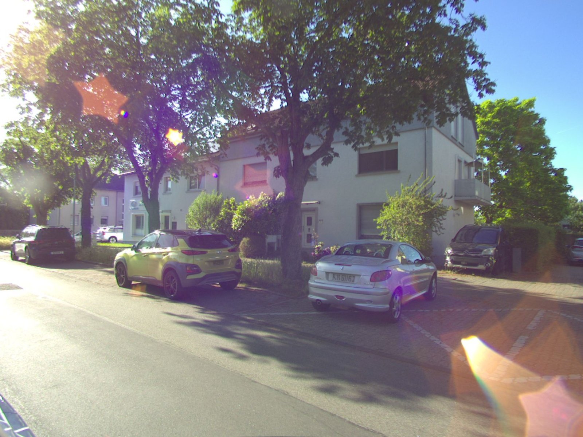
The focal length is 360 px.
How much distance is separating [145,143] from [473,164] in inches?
693

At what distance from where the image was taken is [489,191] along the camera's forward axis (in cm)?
2148

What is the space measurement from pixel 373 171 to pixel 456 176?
4823mm

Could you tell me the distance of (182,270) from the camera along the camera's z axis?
7879 millimetres

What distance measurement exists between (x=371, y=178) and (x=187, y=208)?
47.6ft

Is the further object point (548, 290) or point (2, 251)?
point (2, 251)

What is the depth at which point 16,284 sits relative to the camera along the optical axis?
31.3 ft

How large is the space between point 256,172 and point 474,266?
1381 cm

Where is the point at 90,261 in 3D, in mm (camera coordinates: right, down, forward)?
(-9349, 1935, 16597)

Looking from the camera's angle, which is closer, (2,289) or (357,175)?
(2,289)

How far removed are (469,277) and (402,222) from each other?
376 cm

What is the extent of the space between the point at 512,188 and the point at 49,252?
28400mm

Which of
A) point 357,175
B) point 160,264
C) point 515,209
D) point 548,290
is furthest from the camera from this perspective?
point 515,209

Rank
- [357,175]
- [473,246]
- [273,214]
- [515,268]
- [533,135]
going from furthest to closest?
[533,135] > [273,214] > [357,175] > [515,268] > [473,246]

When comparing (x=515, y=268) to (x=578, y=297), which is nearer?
(x=578, y=297)

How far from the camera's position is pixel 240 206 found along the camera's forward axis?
19.3 m

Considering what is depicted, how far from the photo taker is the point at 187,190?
87.5 ft

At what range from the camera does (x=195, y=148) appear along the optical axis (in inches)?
635

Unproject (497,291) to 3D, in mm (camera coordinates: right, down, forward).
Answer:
(5304, 1817, 9541)

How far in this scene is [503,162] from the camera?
2639 cm

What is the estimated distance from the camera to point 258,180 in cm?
2245

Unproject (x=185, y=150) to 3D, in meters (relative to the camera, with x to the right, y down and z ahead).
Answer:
(-5.03, -3.13, 17.08)

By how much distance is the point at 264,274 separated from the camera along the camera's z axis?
965cm
